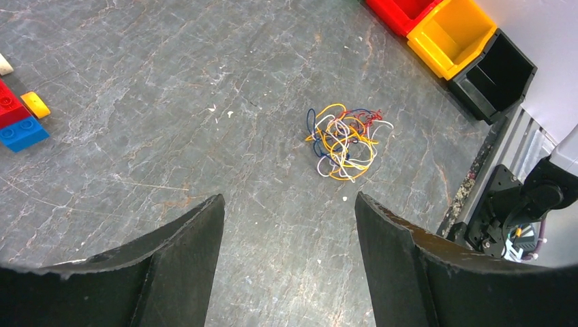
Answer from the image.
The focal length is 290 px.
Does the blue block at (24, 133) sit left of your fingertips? Yes.
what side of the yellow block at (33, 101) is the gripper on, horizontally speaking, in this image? Right.
